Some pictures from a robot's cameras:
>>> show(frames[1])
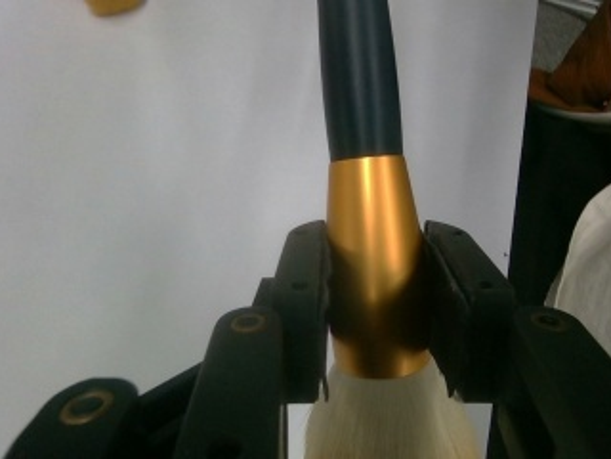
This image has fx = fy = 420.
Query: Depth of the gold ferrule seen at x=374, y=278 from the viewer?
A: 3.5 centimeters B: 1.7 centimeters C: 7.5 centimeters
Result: C
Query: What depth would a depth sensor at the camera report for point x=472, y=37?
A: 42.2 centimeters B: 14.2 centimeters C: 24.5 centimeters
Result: C
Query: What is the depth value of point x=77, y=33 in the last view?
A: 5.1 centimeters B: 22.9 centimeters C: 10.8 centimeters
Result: B
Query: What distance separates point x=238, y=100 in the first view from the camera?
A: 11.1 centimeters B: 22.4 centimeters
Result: B
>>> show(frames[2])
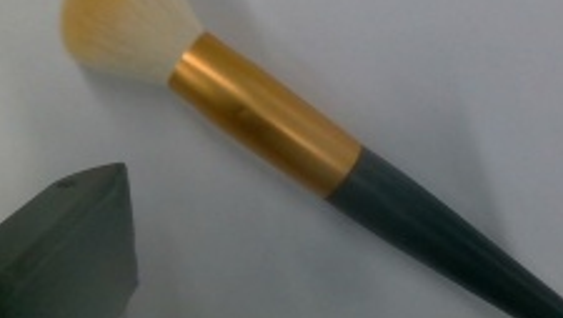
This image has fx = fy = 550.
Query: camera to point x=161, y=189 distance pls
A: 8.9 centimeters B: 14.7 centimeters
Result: B
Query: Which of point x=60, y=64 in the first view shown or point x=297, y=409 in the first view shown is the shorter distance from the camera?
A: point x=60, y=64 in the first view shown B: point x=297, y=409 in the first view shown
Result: B
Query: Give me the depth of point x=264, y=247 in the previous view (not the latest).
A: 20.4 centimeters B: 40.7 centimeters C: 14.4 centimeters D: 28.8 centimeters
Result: A
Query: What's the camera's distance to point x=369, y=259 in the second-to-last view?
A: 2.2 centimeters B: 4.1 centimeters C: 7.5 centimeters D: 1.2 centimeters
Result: C
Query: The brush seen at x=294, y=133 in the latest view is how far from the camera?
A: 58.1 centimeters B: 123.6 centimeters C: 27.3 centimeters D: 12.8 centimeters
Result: D
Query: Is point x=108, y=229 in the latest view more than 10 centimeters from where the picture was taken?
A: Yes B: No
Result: B
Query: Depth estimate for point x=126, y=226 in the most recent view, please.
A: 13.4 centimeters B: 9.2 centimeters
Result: B
